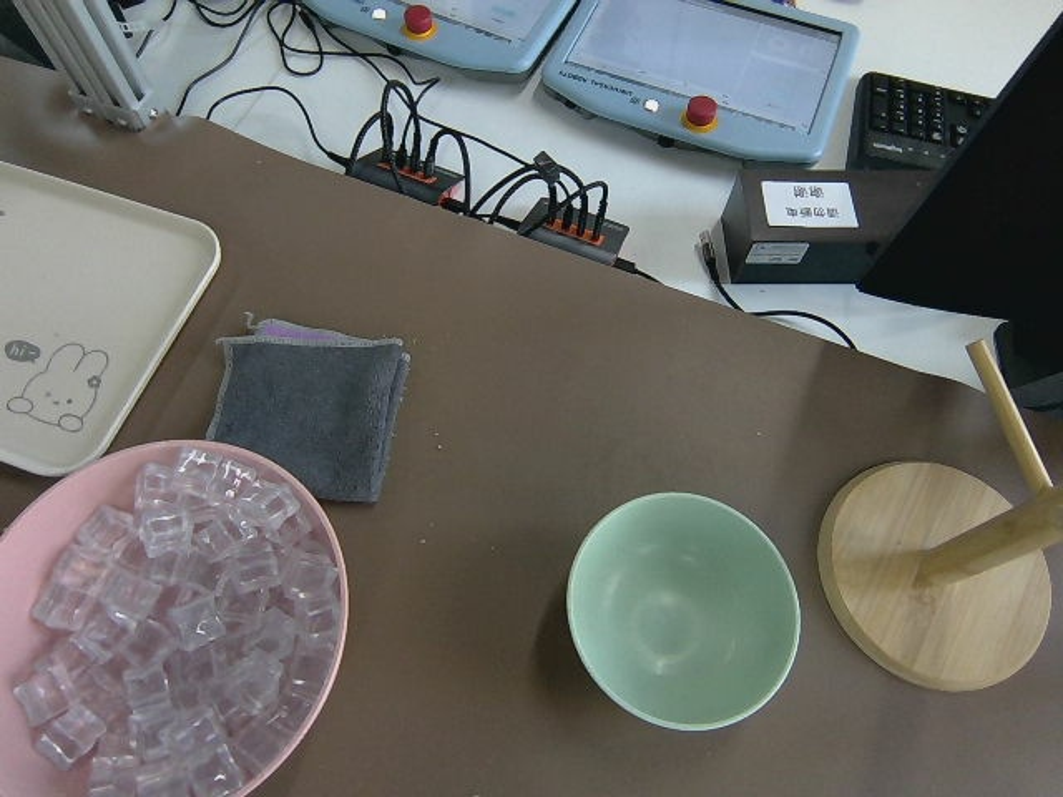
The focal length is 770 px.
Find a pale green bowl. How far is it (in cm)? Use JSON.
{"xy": [685, 613], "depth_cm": 48.3}
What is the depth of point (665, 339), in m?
0.582
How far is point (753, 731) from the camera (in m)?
0.469
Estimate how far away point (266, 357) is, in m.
0.553
